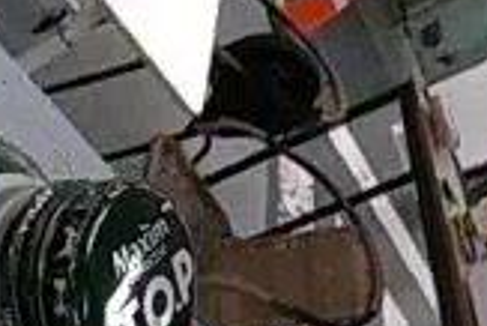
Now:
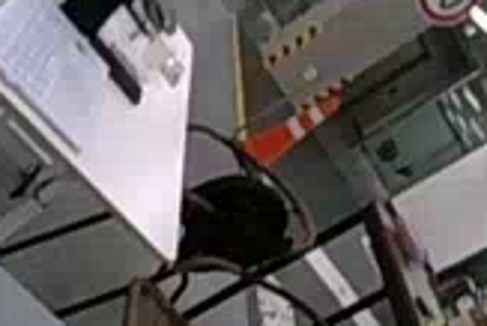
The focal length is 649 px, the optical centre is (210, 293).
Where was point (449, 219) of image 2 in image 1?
[486, 114]
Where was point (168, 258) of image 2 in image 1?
[194, 110]
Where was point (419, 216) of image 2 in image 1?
[455, 109]
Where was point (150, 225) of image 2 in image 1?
[179, 74]
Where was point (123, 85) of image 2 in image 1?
out of view
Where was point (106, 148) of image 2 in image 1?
out of view
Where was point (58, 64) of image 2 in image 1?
out of view
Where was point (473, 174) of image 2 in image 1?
out of view
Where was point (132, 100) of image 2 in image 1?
out of view
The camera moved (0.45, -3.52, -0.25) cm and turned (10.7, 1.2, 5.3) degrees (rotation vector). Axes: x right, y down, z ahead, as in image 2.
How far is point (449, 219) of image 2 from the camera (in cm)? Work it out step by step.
Match in image 1: (486, 114)
Lens distortion: small
Without the rotation = (486, 114) rotated by (-10.7, -1.2, -5.3) degrees = (449, 217)
Disparity in y = 217 - 219 = -2 px, too small to triangulate
Depth by eye ≈ 980.4 cm
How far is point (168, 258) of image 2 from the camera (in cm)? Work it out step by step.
Match in image 1: (194, 110)
Lens distortion: small
Without the rotation = (194, 110) rotated by (-10.7, -1.2, -5.3) degrees = (170, 238)
Disparity in y = 238 - 258 = -20 px
Pixels from centre = 238 - 293 = -55 px
Depth = (focal length × move down - pixels from centre × move ahead) / disparity = (649 × (-3.52) - (-55) × (-0.25)) / (-20) = (-2284.48 - 13.75) / (-20) = -2298.23 / (-20) = 114.9 cm
